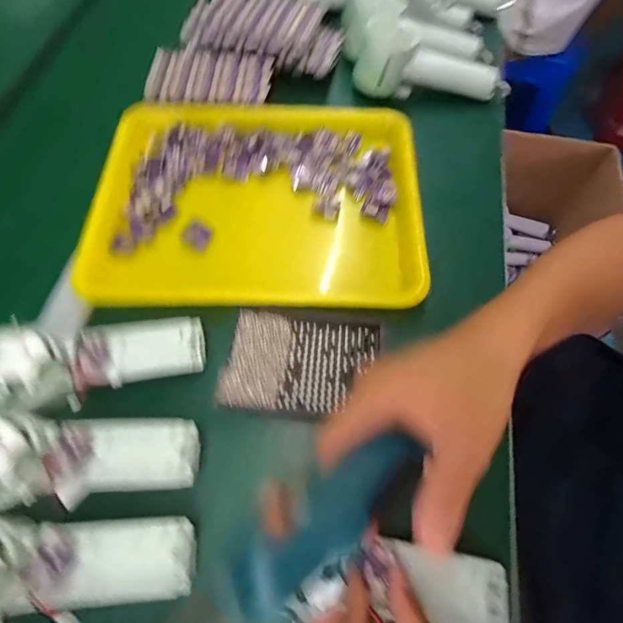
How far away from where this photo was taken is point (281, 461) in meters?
0.362

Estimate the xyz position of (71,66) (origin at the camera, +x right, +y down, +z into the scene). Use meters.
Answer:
(-0.536, -0.547, 0.825)

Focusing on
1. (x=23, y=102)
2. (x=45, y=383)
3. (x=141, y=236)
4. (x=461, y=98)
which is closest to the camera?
(x=45, y=383)

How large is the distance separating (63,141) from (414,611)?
1116 millimetres

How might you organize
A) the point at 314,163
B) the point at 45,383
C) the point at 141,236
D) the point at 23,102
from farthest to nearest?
1. the point at 23,102
2. the point at 314,163
3. the point at 141,236
4. the point at 45,383

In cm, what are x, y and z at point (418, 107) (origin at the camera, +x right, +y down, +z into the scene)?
(13.8, -26.4, 48.3)

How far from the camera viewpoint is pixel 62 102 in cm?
86.2

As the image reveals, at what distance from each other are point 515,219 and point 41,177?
3.999 ft

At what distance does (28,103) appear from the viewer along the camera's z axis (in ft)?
2.741

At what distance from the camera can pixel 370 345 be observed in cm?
34.1

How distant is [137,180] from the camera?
40.8 centimetres

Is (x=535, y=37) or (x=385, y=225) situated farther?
(x=535, y=37)

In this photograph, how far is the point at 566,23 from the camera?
83.1cm

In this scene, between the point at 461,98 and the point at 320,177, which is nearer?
the point at 320,177

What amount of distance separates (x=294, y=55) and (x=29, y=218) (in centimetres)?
80.5

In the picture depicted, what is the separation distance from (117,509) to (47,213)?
36.22 inches

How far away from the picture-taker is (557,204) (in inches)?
37.15

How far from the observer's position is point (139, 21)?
0.784 m

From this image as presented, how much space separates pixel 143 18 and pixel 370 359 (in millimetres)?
896

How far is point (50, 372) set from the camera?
1.007 ft

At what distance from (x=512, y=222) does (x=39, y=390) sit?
1.099 metres

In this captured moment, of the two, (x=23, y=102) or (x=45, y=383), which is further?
(x=23, y=102)

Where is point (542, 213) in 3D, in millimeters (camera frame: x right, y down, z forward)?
(601, -255, 981)
